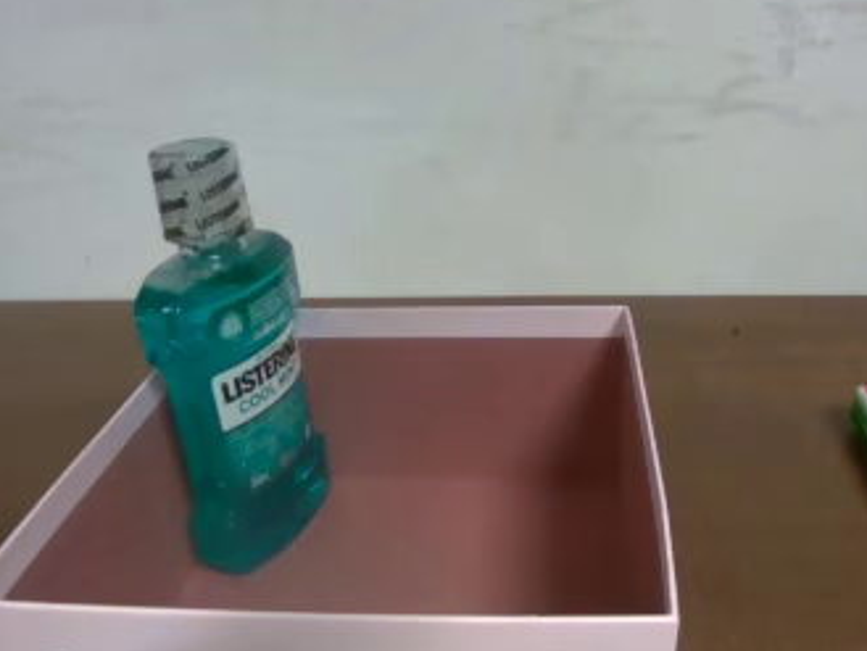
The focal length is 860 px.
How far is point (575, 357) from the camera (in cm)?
38.7
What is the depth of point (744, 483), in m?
0.420
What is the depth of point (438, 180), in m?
0.601
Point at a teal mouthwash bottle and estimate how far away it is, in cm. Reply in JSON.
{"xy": [220, 296], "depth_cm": 31.3}
